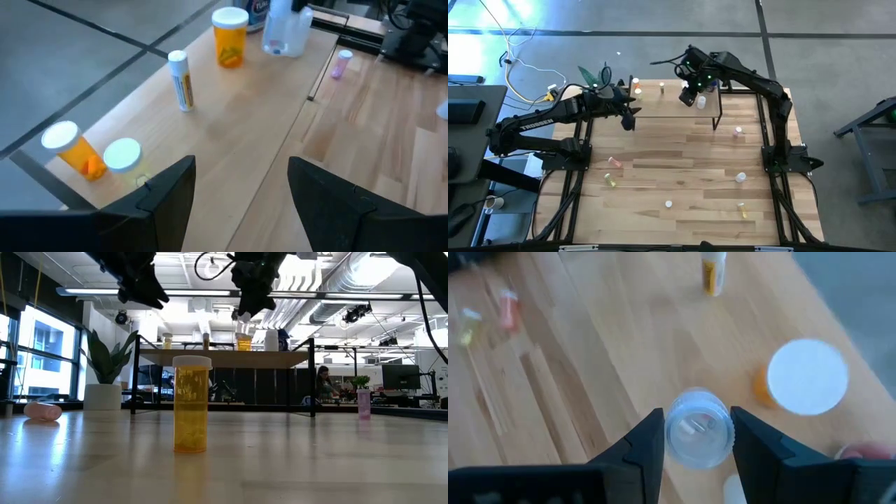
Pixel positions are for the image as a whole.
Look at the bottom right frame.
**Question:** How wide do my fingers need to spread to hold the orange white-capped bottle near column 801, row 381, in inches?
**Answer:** About 1.9 in.

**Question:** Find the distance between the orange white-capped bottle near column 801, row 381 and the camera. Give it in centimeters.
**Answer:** About 13.4 cm.

